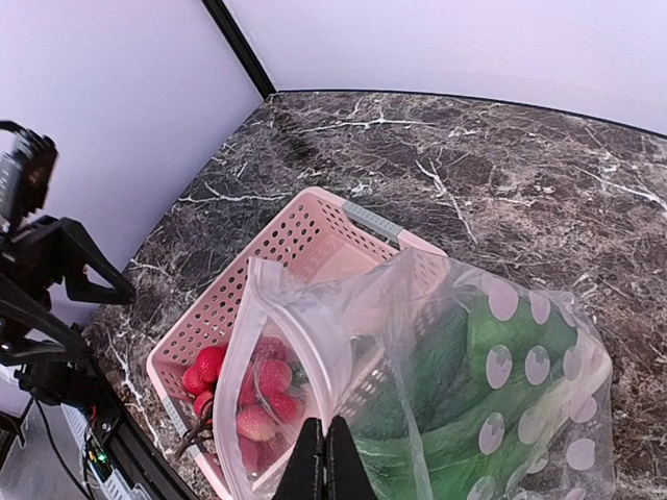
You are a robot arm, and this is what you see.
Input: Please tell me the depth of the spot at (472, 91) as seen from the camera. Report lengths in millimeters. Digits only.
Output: 542
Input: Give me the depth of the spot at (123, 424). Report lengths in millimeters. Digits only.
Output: 428
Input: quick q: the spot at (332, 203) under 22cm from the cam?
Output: no
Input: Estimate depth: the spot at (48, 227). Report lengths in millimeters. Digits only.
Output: 210
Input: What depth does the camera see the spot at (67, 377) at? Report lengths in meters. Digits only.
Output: 0.421
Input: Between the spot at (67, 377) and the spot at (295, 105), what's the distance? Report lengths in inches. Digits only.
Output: 26.6
